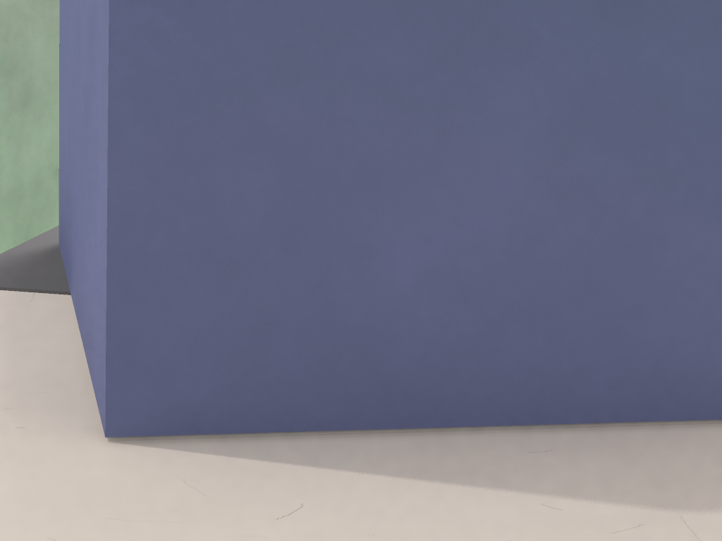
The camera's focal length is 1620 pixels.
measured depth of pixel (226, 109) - 22.4in.
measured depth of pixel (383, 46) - 22.7in.
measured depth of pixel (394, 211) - 23.2in.
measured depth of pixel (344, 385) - 23.6in.
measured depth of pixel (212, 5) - 22.0in.
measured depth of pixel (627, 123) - 23.7in.
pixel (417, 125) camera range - 23.0in.
